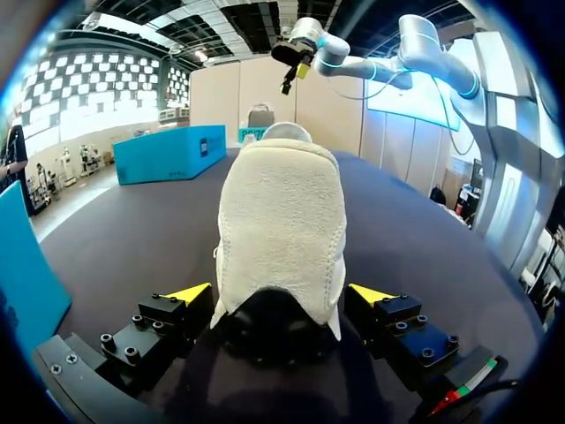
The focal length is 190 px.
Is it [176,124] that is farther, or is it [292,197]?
[176,124]

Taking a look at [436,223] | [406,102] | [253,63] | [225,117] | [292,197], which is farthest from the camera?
[225,117]

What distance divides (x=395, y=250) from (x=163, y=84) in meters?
7.029

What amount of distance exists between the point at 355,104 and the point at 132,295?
2.415 meters

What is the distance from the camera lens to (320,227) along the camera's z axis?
86 mm

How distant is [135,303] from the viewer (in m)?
0.118

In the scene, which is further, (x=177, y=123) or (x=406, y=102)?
(x=177, y=123)

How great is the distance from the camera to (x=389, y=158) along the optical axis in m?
2.074

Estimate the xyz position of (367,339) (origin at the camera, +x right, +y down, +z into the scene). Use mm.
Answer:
(42, 59, 68)

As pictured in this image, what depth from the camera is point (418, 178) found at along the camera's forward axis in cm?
206.5

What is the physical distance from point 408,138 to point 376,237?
2.490m

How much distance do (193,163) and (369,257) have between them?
458 millimetres

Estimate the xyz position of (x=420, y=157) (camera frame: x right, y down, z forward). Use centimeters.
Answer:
(188.2, -79.1, 191.2)

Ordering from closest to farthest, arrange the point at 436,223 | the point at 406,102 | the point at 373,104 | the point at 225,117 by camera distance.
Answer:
the point at 436,223 < the point at 406,102 < the point at 373,104 < the point at 225,117

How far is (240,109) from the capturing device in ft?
7.203

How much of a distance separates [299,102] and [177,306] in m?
2.406

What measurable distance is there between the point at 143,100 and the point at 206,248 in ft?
21.983

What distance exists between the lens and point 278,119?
215.4 centimetres

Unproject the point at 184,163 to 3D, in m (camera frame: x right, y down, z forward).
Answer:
(-0.251, -0.136, 0.424)

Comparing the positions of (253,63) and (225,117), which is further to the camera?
(225,117)

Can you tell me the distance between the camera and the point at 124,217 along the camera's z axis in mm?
254

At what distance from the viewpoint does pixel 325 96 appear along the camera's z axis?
186.0cm

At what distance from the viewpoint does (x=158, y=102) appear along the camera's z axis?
13.939 feet
